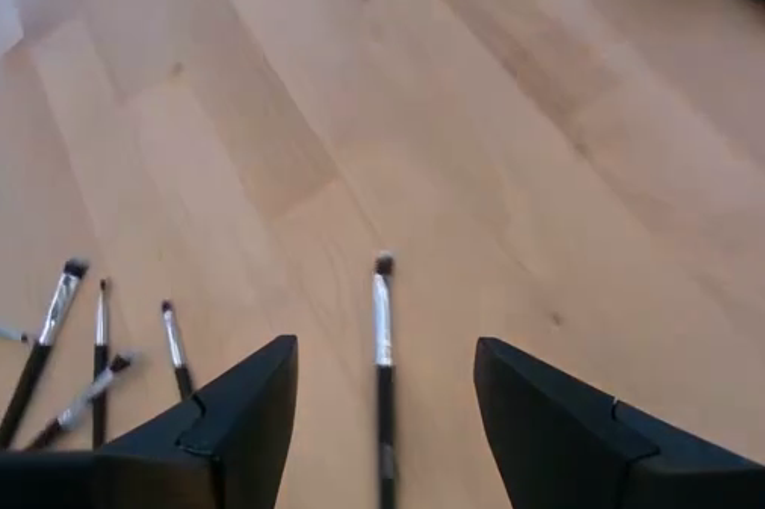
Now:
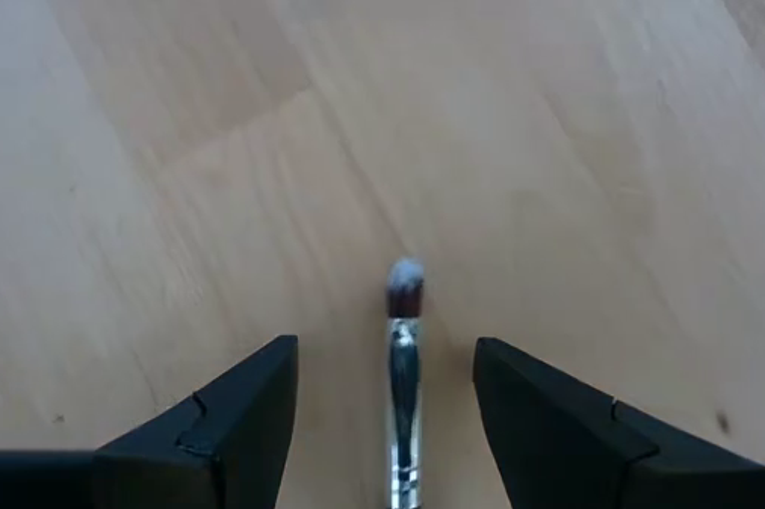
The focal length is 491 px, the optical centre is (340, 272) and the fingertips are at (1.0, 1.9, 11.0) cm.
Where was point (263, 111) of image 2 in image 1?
[316, 189]
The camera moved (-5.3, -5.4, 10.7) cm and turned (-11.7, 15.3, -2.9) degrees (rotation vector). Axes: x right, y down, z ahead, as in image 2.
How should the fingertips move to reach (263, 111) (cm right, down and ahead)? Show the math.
Same point in image 1: (316, 189)
Lens distortion: small
Corrected for the turn = (316, 189) rotated by (11.7, -15.3, 2.9) degrees = (181, 68)
Shift in x = 181 − 263 = -82 px
Pixels from centre = 181 − 340 = -159 px
Depth = (focal length × move right − pixels from centre × move ahead) ÷ shift = (491 × (-5.3) − (-159) × 10.7) ÷ (-82) = (-2602.3 − (-1701.3)) ÷ (-82) = -901 ÷ (-82) = 11.0 cm
Right of the camera = (x − centre x) × depth ÷ focal length = (263 − 340) × 11.0 ÷ 491 = -1.7 cm
Down from the camera = (y − centre y) × depth ÷ focal length = (111 − 272) × 11.0 ÷ 491 = -3.6 cm
Offset = (right, down, depth) − fingertips = (-1.7, -3.6, 11.0) − (1.0, 1.9, 11.0) = (-2.7, -5.5, 0.0) cm
If I closed now, would that point be between the fingertips? no
